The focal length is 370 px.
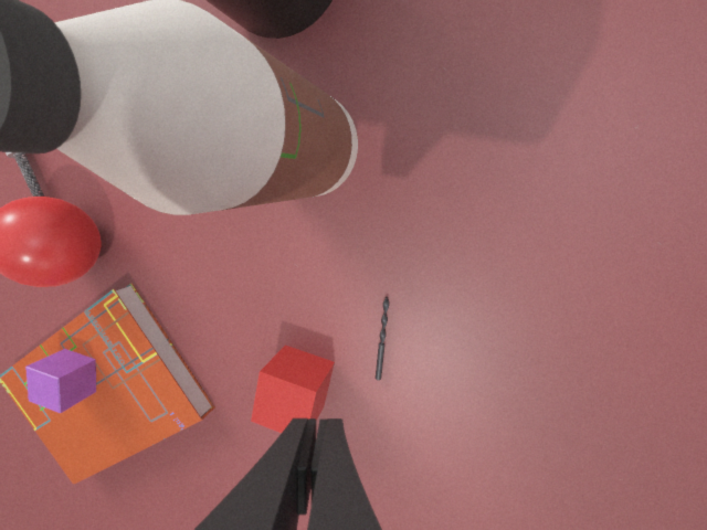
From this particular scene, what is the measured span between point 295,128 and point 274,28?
119 mm

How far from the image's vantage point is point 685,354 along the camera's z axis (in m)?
0.214

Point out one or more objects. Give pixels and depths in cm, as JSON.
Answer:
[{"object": "book", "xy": [126, 387], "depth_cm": 30.6}, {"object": "bolt", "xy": [27, 172], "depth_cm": 29.1}, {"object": "block", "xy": [61, 380], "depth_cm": 28.0}, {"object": "cube", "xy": [291, 388], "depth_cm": 23.8}, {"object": "ball", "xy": [46, 242], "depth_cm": 24.6}, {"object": "bottle", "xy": [169, 107], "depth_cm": 9.3}]

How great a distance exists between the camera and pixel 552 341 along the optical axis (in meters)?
0.231

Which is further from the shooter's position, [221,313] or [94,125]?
[221,313]

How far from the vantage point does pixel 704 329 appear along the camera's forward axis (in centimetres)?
20.8

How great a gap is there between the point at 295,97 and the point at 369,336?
170 mm

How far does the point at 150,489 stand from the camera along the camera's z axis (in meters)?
0.355

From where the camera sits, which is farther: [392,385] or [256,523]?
[392,385]

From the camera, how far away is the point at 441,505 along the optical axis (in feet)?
0.912

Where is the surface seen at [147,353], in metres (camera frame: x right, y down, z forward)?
(-0.165, 0.071, 0.292)

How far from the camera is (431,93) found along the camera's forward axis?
0.215 m

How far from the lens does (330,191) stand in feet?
0.793

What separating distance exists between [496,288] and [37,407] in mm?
418

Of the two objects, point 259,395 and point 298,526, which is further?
point 298,526

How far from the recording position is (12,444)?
39.3 cm

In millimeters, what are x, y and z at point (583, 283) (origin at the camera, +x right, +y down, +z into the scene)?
(138, 11, 218)

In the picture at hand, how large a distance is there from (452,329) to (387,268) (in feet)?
0.195
